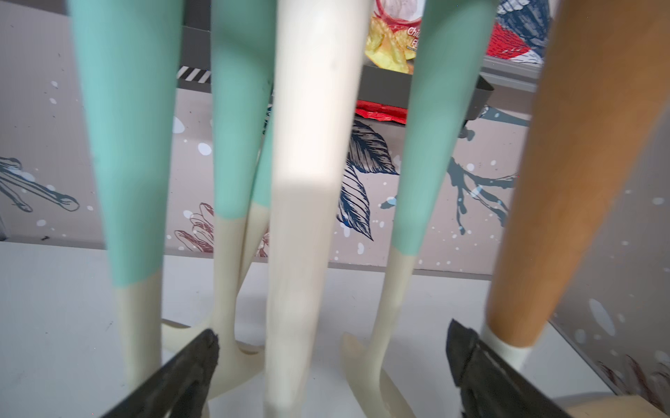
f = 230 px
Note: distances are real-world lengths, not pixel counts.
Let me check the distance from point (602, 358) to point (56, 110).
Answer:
111.6 centimeters
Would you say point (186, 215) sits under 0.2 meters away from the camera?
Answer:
no
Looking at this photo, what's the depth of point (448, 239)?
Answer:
59.7 centimeters
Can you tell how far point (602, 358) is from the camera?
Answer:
48.1 centimeters
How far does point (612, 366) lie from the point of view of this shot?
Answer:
46.5 centimeters
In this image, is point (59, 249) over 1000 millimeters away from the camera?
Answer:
no
